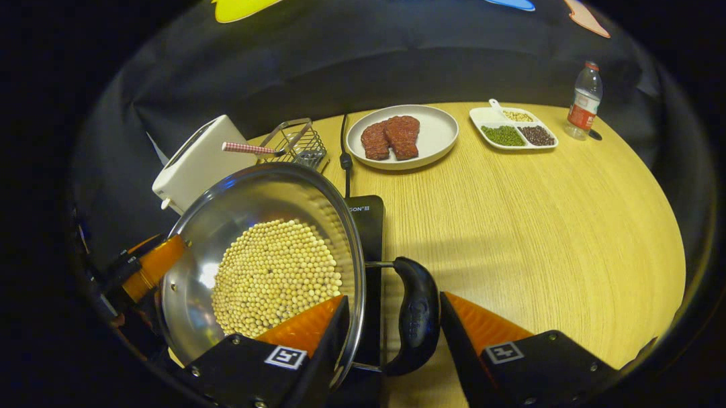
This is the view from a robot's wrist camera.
(1) The spot at pixel (x=284, y=337) — depth (mm)?
Solution: 79 millimetres
(2) The spot at pixel (x=305, y=316) — depth (mm)?
Solution: 102 millimetres
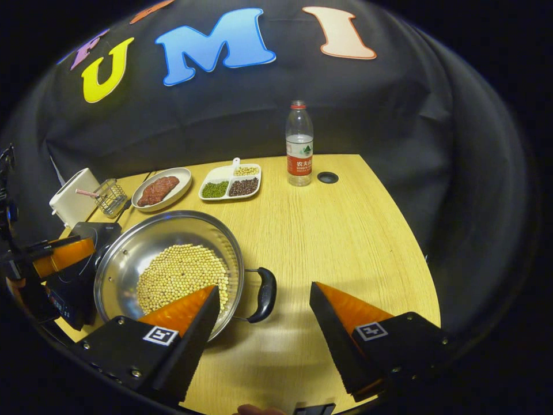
(3) The pot at pixel (x=149, y=236) — depth (mm)?
Solution: 288 millimetres
(4) The spot at pixel (x=118, y=282) — depth (mm)?
Solution: 215 millimetres
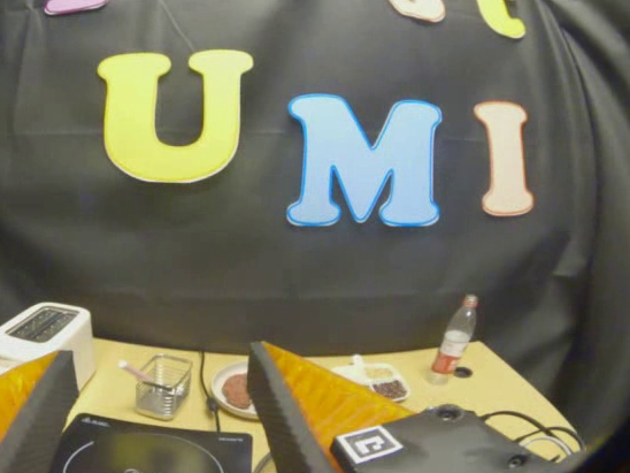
(5) The spot at pixel (x=310, y=436) — depth (mm)?
Solution: 93 millimetres
(6) The spot at pixel (x=217, y=138) — depth (mm)?
Solution: 764 millimetres
